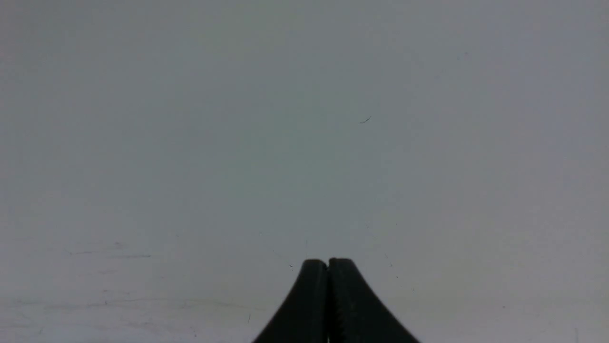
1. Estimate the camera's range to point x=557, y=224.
About 38.0 cm from the camera.
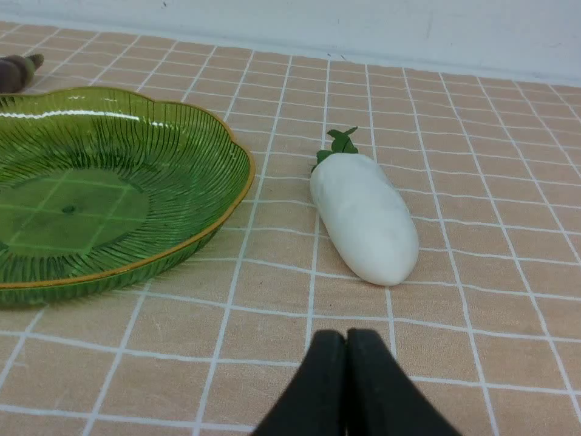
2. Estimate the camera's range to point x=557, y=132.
About 58.3 cm from the camera.
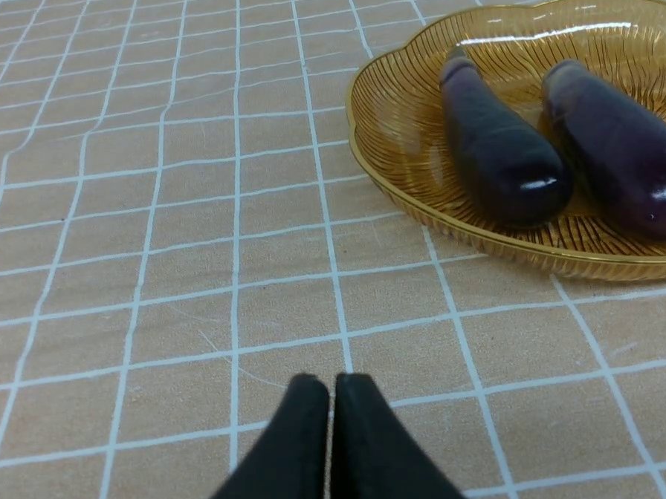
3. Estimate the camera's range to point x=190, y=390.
About 27.5 cm from the camera.
